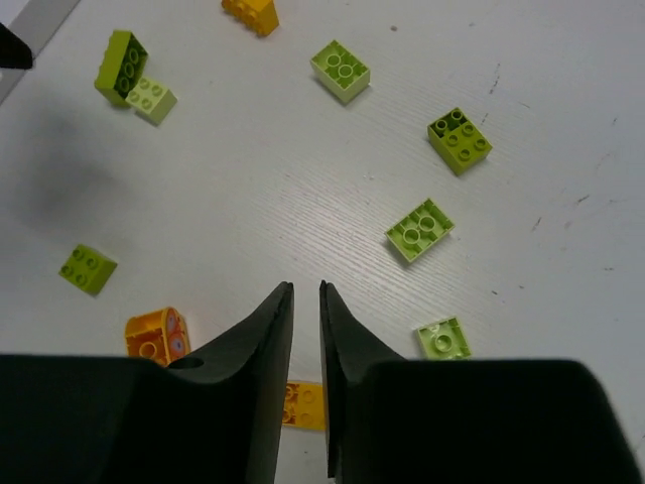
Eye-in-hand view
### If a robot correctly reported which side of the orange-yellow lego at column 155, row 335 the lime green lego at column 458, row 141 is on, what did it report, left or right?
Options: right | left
right

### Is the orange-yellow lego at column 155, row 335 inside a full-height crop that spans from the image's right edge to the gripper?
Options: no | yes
no

